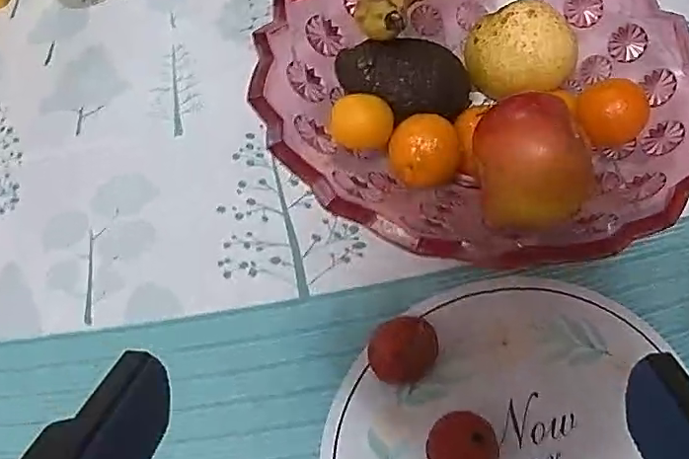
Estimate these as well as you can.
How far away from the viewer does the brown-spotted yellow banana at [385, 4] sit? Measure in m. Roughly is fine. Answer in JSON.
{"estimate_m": 0.33}
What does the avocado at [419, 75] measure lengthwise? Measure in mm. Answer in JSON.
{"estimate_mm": 75}
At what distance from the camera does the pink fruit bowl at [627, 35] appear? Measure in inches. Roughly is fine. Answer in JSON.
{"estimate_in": 15}
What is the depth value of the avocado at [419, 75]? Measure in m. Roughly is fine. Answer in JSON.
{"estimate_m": 0.34}
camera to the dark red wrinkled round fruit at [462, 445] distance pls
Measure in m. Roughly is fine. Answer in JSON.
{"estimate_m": 0.25}
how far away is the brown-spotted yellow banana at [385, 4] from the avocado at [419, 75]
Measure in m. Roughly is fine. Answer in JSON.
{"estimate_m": 0.04}
